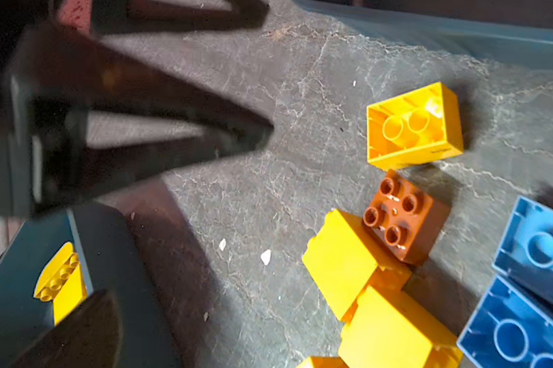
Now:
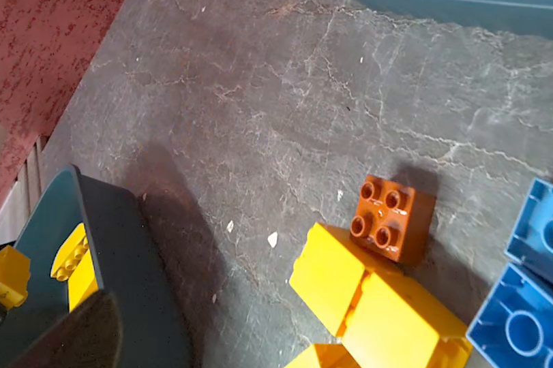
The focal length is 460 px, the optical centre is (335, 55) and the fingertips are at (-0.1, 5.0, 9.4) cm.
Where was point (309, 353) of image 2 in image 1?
[304, 366]
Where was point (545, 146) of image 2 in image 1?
[528, 167]
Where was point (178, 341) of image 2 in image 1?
[170, 360]
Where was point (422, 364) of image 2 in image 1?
out of view
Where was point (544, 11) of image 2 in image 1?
[526, 43]
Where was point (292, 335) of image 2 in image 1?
[285, 351]
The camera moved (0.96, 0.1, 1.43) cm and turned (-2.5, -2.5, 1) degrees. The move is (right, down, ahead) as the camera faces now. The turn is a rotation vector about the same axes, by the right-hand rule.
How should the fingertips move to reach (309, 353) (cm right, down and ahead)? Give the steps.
In image 1: (304, 366)
Lens distortion: small
Corrected for the turn = (304, 366) rotated by (2.5, 2.5, -1) degrees = (330, 337)
Parallax in x = 330 - 309 = 21 px
Pixels from centre = 330 - 335 = -5 px
Depth = (focal length * move right - pixels from centre * move ahead) / parallax = (460 * 0.96 - (-5) * 1.43) / 21 = (441.6 - (-7.15)) / 21 = 448.75 / 21 = 21.4 cm
Right of the camera: about -1.2 cm
Down from the camera: about 13.0 cm
From the fingertips = (right, down, depth) - fingertips = (-1.2, 13.0, 21.4) - (-0.1, 5.0, 9.4) = (-1.1, 8.0, 12.0) cm
Is that point where the fingertips would close? no
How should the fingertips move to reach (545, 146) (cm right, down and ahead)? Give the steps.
In image 1: (528, 167)
Lens distortion: small
Corrected for the turn = (528, 167) rotated by (2.5, 2.5, -1) degrees = (552, 144)
Parallax in x = 552 - 545 = 7 px, too small to triangulate
Estimated depth: about 20.1 cm
Right of the camera: about 9.2 cm
Down from the camera: about 3.7 cm
From the fingertips = (right, down, depth) - fingertips = (9.2, 3.7, 20.1) - (-0.1, 5.0, 9.4) = (9.3, -1.3, 10.7) cm
Is that point where the fingertips would close? no
